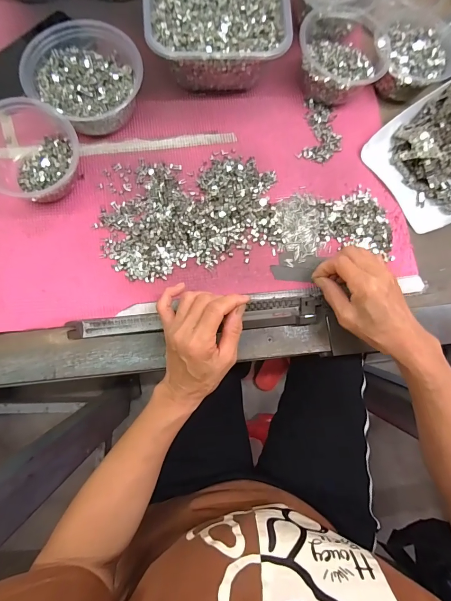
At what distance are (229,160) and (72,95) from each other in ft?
0.677

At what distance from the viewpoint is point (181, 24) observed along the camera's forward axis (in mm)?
390

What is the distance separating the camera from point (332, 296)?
1.168ft

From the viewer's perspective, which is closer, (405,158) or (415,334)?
(415,334)

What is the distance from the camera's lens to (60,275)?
383 millimetres

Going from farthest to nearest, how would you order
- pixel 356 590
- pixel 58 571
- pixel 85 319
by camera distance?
pixel 85 319 → pixel 58 571 → pixel 356 590

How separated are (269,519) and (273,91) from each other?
0.529 metres

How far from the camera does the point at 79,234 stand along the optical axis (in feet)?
1.294

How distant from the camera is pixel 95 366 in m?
0.376

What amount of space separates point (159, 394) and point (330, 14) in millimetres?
536

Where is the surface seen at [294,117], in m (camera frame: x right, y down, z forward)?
(0.095, -0.253, 0.444)

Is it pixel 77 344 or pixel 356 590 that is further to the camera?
pixel 77 344

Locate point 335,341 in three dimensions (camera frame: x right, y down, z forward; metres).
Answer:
(0.136, 0.051, 0.399)

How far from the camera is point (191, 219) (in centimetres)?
39.4

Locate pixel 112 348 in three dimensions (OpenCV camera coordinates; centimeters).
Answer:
(-13.4, 5.7, 38.1)

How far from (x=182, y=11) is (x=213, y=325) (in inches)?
15.33

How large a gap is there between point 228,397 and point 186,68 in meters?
0.500

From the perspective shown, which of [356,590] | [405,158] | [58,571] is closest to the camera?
[356,590]

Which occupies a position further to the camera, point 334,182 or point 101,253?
point 334,182

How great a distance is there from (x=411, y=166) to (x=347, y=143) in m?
0.090

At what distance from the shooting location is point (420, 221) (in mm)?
433

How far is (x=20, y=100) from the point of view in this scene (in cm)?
35.5

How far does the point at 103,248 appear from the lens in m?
0.390
